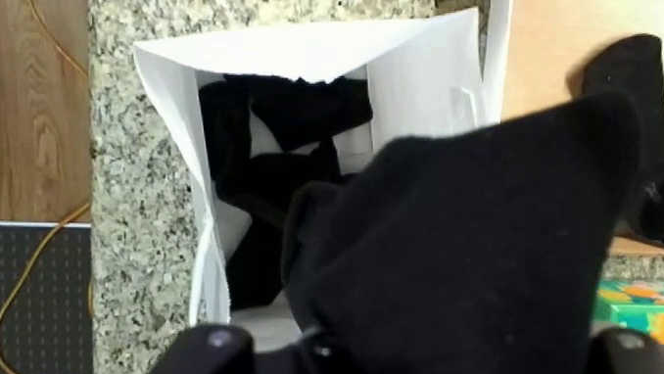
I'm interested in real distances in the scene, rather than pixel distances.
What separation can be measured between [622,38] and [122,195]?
0.461 metres

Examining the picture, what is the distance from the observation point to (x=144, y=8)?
0.600m

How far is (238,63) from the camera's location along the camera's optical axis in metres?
0.290

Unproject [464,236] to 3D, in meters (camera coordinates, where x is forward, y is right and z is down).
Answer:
(0.120, 0.022, 0.008)

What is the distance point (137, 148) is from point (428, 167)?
0.524m

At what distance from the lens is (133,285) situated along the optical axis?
63.2 centimetres

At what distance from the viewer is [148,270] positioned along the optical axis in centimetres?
63.1

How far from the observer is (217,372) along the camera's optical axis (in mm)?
113

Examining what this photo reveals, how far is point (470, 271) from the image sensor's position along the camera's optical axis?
0.118m

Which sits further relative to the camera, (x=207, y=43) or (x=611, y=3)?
(x=611, y=3)

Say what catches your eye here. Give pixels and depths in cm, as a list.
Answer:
- black sock (467, 283): 11.8 cm

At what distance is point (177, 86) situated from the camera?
0.298 metres

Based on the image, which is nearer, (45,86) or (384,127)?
(384,127)

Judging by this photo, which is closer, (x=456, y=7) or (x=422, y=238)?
(x=422, y=238)

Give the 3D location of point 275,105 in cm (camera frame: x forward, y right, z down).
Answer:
(61.0, -4.7, -6.8)

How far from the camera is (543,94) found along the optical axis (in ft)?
2.145

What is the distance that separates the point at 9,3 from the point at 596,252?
1.460m

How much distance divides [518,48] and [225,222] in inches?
11.74
